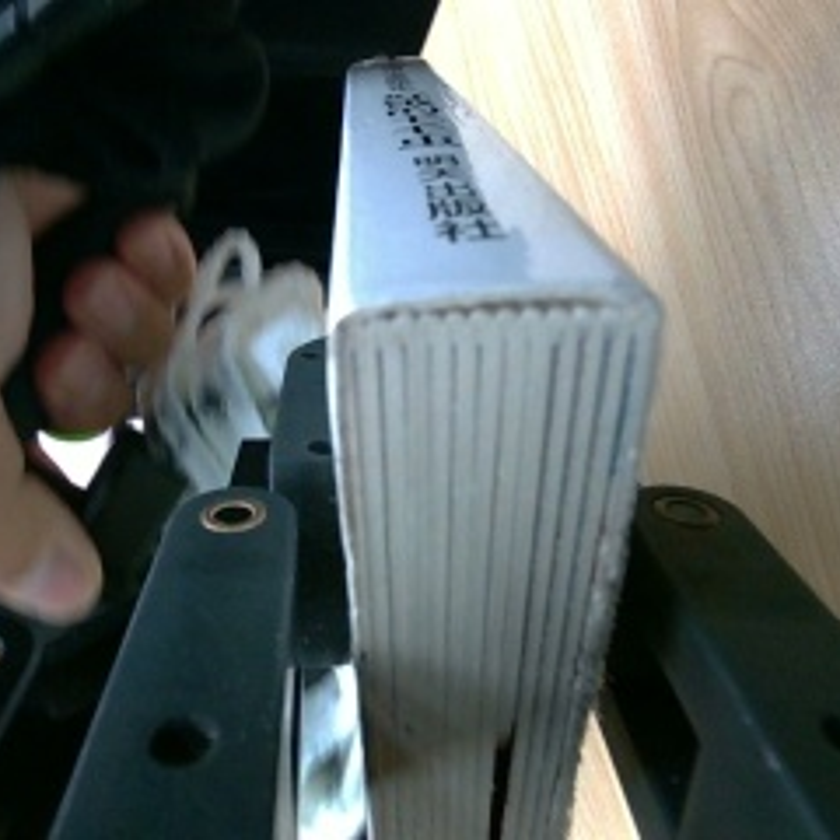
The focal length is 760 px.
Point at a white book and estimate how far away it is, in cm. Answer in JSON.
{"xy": [495, 320], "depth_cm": 5.3}
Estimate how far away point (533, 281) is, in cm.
5.4
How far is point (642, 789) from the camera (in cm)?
7.4
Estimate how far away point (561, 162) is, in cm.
29.6
